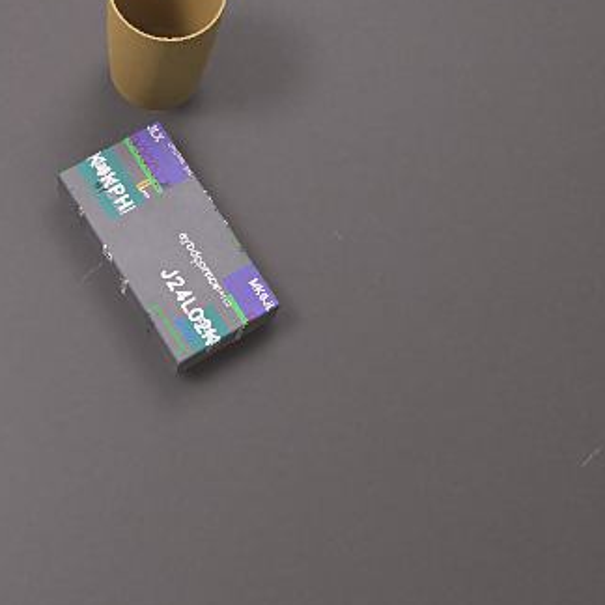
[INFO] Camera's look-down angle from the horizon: 70 degrees
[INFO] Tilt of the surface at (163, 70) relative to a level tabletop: 88 degrees
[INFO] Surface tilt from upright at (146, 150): 90 degrees
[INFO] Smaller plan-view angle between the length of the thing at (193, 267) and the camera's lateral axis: 56 degrees
